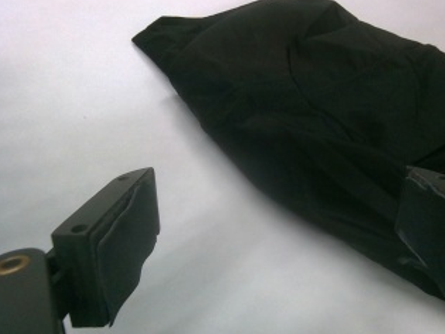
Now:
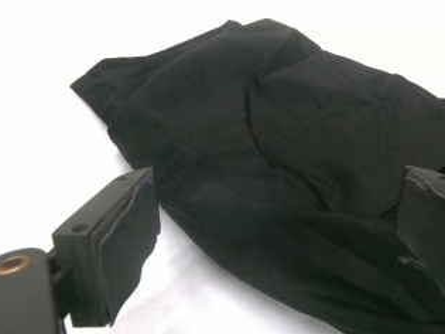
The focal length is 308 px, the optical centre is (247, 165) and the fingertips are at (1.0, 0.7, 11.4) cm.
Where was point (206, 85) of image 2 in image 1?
[253, 41]
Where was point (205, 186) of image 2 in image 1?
[253, 116]
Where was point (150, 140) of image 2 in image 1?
[204, 79]
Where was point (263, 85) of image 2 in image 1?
[303, 46]
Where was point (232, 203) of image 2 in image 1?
[277, 128]
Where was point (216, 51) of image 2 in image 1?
[262, 14]
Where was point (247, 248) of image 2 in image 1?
[286, 173]
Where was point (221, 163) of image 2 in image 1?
[267, 99]
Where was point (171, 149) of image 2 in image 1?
[225, 84]
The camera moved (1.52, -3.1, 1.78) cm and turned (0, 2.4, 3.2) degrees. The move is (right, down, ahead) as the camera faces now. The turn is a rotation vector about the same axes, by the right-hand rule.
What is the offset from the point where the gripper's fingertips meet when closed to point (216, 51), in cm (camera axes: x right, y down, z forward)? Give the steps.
Match in image 1: (262, 14)
Lens distortion: small
Corrected for the turn = (262, 14) rotated by (0, -2.4, -3.2) degrees = (241, 14)
Parallax in y = 14 - 51 = -37 px
Pixels from centre = 14 - 165 = -151 px
Depth = (focal length · move down - pixels from centre · move ahead) / parallax = (308 · (-3.1) - (-151) · 1.78) / (-37) = (-954.8 - (-268.78)) / (-37) = -686.02 / (-37) = 18.5 cm
Right of the camera = (x - centre x) · depth / focal length = (216 - 247) · 18.5 / 308 = -1.9 cm
Down from the camera = (y - centre y) · depth / focal length = (51 - 165) · 18.5 / 308 = -6.8 cm
Offset = (right, down, depth) - fingertips = (-1.9, -6.8, 18.5) - (1.0, 0.7, 11.4) = (-2.9, -7.5, 7.1) cm
Between the fingers? no
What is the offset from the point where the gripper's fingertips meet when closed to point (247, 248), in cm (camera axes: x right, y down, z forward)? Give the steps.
Match in image 1: (286, 173)
Lens distortion: small
Corrected for the turn = (286, 173) rotated by (0, -2.4, -3.2) degrees = (273, 171)
Parallax in y = 171 - 248 = -77 px
Pixels from centre = 171 - 165 = 6 px
Depth = (focal length · move down - pixels from centre · move ahead) / parallax = (308 · (-3.1) - 6 · 1.78) / (-77) = (-954.8 - 10.68) / (-77) = -965.48 / (-77) = 12.5 cm
Right of the camera = (x - centre x) · depth / focal length = (247 - 247) · 12.5 / 308 = 0.0 cm
Down from the camera = (y - centre y) · depth / focal length = (248 - 165) · 12.5 / 308 = 3.4 cm
Offset = (right, down, depth) - fingertips = (0.0, 3.4, 12.5) - (1.0, 0.7, 11.4) = (-1.0, 2.7, 1.1) cm
Between the fingers? no
